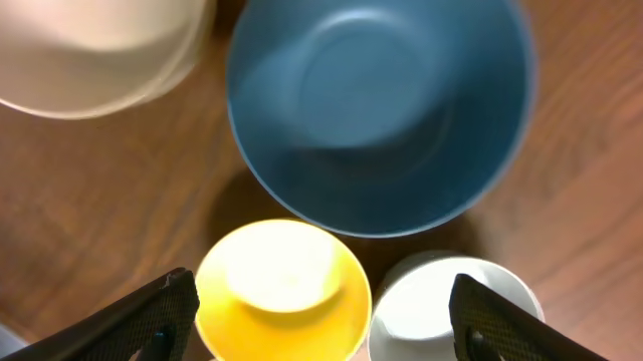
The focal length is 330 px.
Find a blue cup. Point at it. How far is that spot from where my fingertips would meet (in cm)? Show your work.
Where the fingertips would meet: pixel (317, 298), depth: about 9.5 cm
Blue cup: pixel (383, 85), depth: about 23.8 cm
Forward = object depth - fingertip depth = 23.8 - 9.5 = 14.3 cm
Right of the fingertips: about 4.7 cm
Down from the fingertips: about -10.3 cm
Distance = sqrt(forward^2 + right^2 + down^2) = sqrt(14.3^2 + 4.7^2 + (-10.3)^2) = 18.2 cm
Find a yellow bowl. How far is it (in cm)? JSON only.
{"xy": [302, 322], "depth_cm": 26.1}
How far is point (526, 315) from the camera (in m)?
0.07
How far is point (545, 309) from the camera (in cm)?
26.4
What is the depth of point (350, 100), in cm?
24.0
